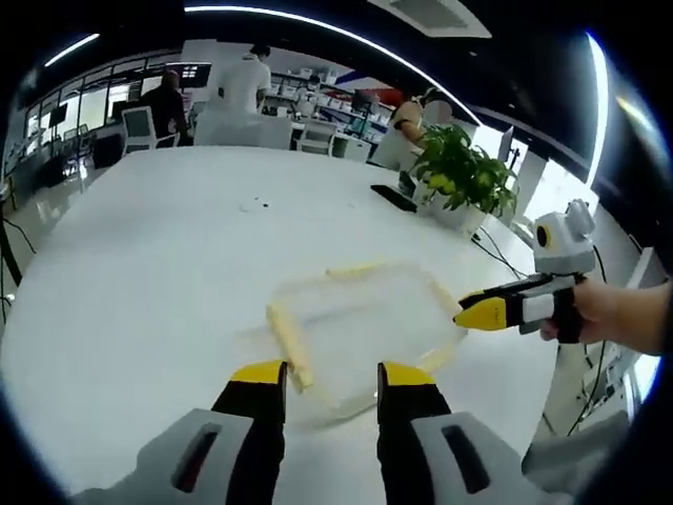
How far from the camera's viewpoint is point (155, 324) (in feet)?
0.522

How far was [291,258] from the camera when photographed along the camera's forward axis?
0.304 m

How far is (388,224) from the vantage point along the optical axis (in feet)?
1.660

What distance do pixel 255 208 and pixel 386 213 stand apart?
33.9cm

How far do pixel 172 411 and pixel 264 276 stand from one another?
7.38 inches

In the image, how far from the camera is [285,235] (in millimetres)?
345

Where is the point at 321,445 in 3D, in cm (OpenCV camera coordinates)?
(-0.9, 14.5, 12.9)

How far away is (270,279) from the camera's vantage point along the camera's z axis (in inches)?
10.29

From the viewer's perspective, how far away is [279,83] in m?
3.853

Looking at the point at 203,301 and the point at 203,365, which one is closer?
the point at 203,365

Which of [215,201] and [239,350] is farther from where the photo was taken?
[215,201]

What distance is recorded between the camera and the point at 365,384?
0.602 feet

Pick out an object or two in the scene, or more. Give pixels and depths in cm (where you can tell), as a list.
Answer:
- potted plant (463,180): 54.5 cm
- white table (158,253): 22.8 cm
- yellow latch (286,335)

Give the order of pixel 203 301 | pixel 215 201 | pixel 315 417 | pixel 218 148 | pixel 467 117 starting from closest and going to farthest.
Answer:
pixel 315 417 → pixel 203 301 → pixel 215 201 → pixel 218 148 → pixel 467 117

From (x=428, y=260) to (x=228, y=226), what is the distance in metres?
0.375

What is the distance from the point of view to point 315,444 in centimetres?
12.9

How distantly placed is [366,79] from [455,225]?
570.1 cm

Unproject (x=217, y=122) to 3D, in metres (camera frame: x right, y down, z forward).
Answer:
(-0.501, -0.593, 0.731)
